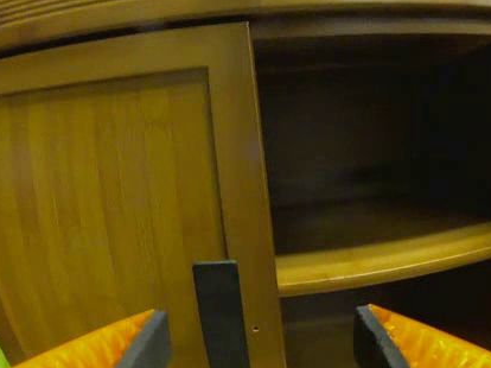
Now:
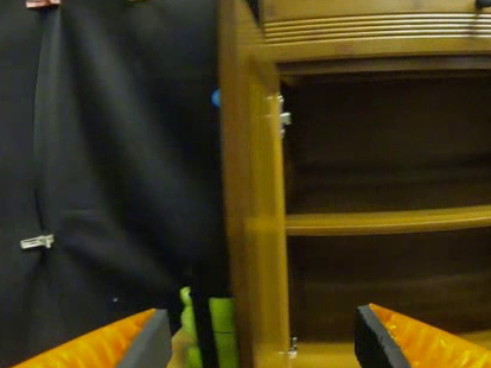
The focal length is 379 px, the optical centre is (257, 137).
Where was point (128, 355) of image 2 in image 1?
on the gripper
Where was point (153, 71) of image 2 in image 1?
out of view
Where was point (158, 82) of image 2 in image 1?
out of view
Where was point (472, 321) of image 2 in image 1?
out of view
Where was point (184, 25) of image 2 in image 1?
out of view
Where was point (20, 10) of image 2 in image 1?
out of view
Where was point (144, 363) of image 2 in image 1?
on the gripper
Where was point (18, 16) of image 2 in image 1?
out of view
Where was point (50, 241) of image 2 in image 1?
out of view
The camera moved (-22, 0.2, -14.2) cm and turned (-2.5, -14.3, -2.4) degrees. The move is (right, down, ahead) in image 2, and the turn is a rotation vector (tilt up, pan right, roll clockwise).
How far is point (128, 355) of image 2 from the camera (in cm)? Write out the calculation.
In image 1: it moves with the camera, so can't triangulate
Depth ~ 10.1 cm
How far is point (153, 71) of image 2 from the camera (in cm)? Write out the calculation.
In image 1: out of view, so can't triangulate
Depth ~ 93.1 cm
